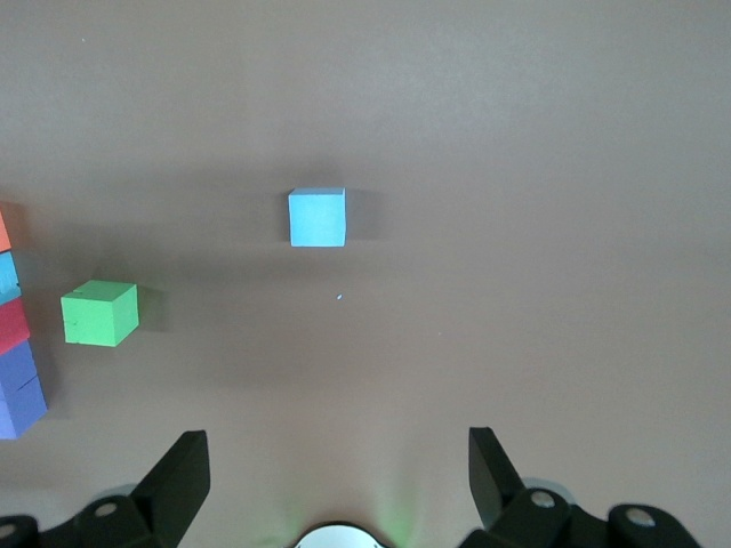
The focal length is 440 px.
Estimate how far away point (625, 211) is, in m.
0.554
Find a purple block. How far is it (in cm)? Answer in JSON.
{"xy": [16, 362], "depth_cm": 57.8}
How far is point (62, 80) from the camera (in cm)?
49.5
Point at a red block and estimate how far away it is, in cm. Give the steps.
Location: (14, 324)
Edge pixels: (14, 299), (14, 346)
Apparent size = 346 - 299 = 47 px
Real size ~ 6.2 cm
Depth = focal length * real size / apparent size = 440 * 6.2 / 47 = 58.0 cm
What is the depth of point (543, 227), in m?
0.559
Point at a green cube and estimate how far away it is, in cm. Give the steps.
Location: (99, 308)
Edge pixels: (99, 281), (99, 345)
Apparent size = 345 - 281 = 64 px
Real size ~ 8.3 cm
Depth = focal length * real size / apparent size = 440 * 8.3 / 64 = 57.1 cm
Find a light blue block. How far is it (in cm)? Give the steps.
Location: (8, 276)
Edge pixels: (10, 252), (10, 300)
Apparent size = 300 - 252 = 48 px
Real size ~ 6.2 cm
Depth = focal length * real size / apparent size = 440 * 6.2 / 48 = 56.8 cm
